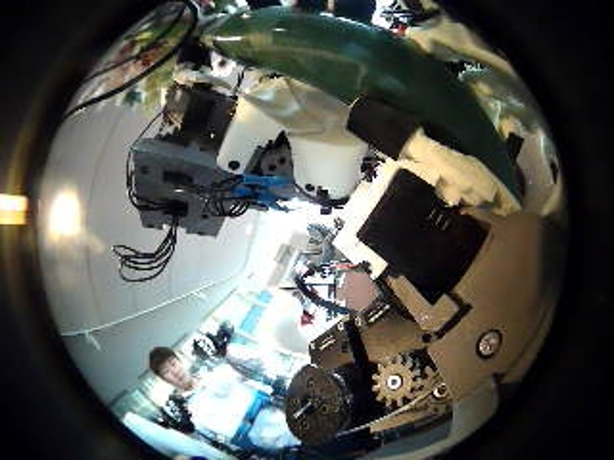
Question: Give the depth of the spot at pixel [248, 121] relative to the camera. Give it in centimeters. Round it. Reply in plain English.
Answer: The z-distance from the camera to the spot at pixel [248, 121] is 9 cm.

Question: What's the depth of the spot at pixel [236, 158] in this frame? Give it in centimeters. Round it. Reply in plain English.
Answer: From where the picture was taken, the spot at pixel [236, 158] is about 10 cm away.

